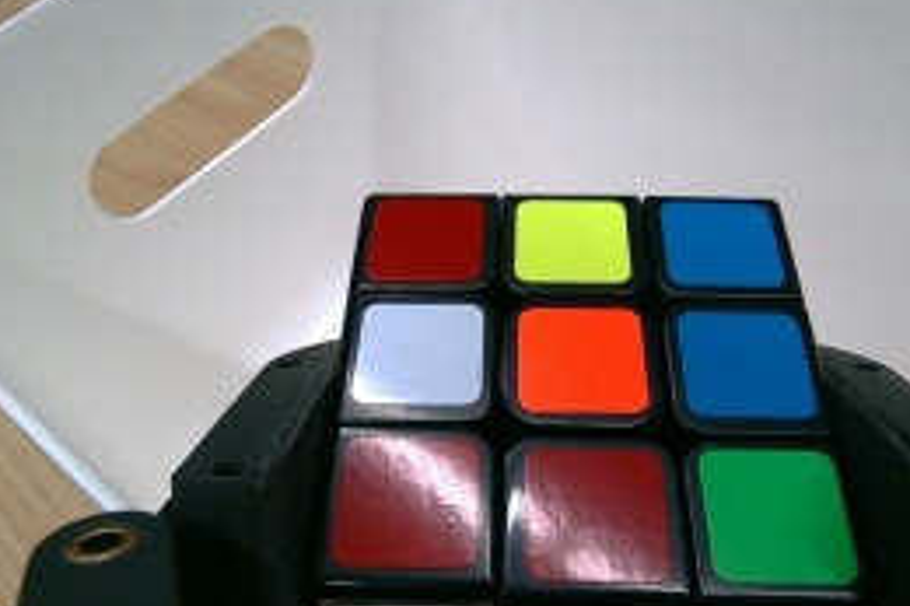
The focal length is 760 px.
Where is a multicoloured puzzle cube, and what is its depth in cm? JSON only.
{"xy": [586, 562], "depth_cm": 7.6}
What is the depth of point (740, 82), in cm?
20.8
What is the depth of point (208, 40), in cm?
21.2
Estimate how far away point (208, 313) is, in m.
0.25
